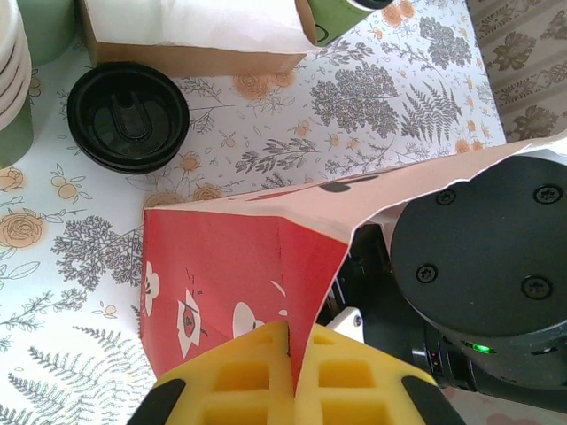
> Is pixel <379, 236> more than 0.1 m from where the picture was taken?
yes
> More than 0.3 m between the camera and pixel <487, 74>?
yes
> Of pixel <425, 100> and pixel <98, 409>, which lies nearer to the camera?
pixel <98, 409>
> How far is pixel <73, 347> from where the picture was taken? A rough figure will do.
0.26 m
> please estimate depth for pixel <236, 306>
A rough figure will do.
0.12 m
